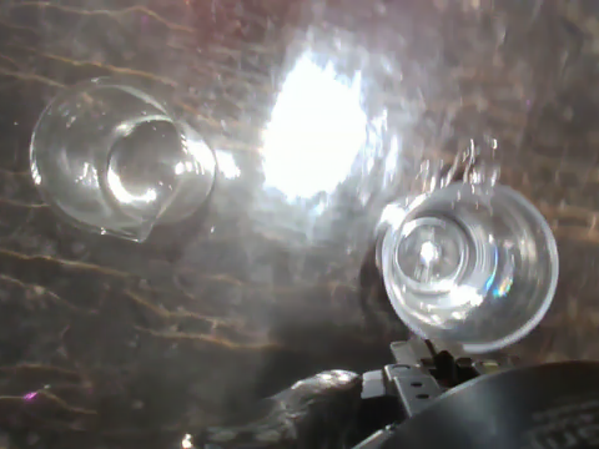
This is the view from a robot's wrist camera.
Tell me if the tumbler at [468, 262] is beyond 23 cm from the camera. Yep
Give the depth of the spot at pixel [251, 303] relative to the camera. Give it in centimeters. 42.5 cm
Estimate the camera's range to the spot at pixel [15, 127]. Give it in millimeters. 427 mm
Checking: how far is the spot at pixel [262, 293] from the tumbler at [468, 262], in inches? 6.0 in
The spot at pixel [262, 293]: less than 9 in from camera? Nope
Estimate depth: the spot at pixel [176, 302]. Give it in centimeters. 42.6 cm
